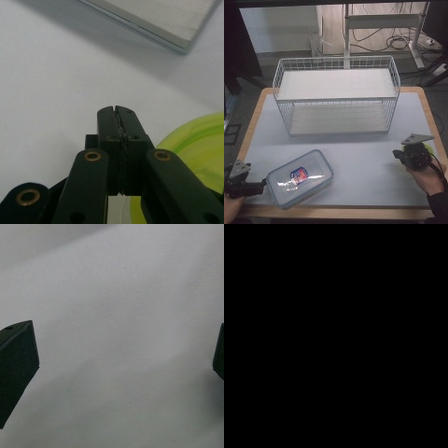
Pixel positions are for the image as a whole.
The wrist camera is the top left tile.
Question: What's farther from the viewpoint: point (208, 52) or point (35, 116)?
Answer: point (208, 52)

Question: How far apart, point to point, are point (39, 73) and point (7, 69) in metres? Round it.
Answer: ~0.03 metres

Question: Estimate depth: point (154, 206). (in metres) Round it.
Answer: ~0.07 metres

